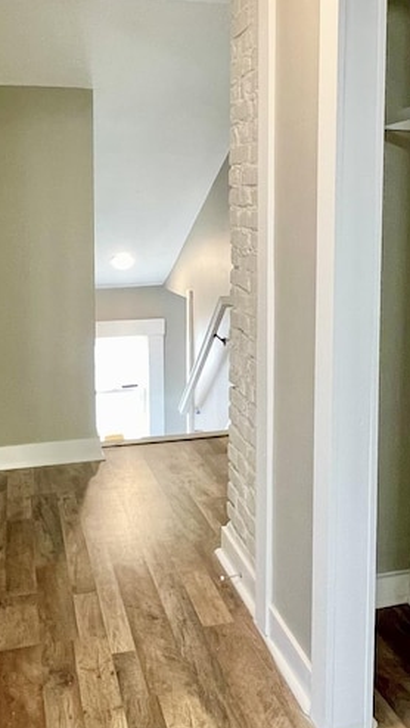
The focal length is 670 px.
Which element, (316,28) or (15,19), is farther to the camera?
(15,19)

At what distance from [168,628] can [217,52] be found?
2641 mm

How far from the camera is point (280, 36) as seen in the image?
5.86 ft

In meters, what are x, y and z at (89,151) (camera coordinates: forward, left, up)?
(3.43, 0.62, 1.15)

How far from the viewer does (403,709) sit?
1.94m

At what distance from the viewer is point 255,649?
2.19m

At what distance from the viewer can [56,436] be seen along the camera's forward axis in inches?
145

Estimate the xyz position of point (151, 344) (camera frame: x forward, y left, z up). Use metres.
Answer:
(7.08, 0.57, 0.26)

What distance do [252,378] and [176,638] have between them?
2.81 ft

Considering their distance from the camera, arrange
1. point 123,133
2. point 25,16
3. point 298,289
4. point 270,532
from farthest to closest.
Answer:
point 123,133
point 25,16
point 270,532
point 298,289

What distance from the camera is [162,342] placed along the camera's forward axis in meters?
7.07

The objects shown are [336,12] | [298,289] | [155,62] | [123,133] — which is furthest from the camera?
[123,133]

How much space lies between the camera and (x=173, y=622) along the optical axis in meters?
2.31

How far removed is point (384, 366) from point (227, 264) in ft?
9.84

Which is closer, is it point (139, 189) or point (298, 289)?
point (298, 289)

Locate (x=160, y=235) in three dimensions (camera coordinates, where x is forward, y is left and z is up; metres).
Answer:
(5.58, 0.39, 1.13)

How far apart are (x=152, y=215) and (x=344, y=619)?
13.1 feet

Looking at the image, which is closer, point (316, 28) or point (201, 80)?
point (316, 28)

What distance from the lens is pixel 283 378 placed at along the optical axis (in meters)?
1.98

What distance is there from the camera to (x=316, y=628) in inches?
71.4

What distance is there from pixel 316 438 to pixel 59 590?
4.14ft

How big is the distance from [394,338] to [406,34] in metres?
0.95

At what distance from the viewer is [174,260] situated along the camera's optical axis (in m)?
6.18
